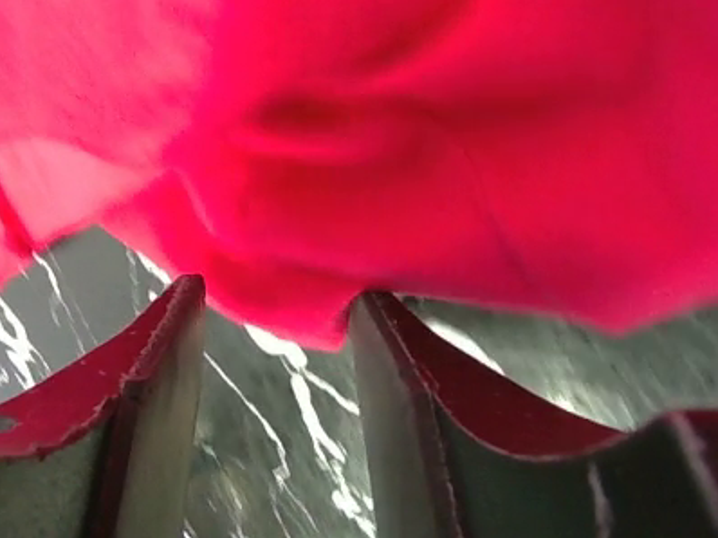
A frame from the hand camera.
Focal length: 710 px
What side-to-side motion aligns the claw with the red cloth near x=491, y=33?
right 31 mm
